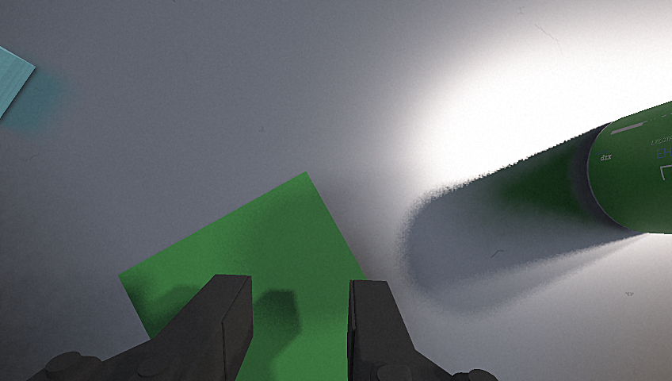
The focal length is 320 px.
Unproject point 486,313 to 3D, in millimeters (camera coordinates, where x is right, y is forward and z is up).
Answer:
(66, 139, -54)

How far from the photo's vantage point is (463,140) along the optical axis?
145 mm

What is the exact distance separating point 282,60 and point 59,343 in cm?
15.3

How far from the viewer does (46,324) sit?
0.13m

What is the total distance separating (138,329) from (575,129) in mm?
212

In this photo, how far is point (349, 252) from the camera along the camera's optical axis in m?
0.14

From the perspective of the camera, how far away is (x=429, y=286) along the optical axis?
14.0cm

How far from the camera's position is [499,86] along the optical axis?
5.83 inches

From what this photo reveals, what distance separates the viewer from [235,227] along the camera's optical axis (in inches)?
5.35

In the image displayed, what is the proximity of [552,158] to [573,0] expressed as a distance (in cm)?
7.7

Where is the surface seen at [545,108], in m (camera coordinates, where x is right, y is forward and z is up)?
(0.097, 0.148, 0.038)

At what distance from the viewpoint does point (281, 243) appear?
0.446 ft

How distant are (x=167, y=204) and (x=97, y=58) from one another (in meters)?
0.07

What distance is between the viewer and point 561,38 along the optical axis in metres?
0.15

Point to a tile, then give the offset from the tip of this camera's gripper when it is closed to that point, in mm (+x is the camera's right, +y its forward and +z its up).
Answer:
(284, 282), offset (-11, 42, -5)
